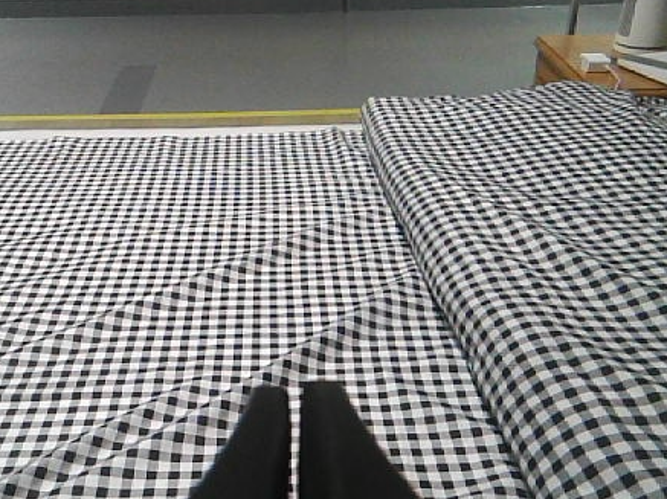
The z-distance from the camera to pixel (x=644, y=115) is 1.26 meters.
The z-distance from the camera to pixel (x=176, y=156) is 1.38 meters.
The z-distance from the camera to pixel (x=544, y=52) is 2.05 meters.
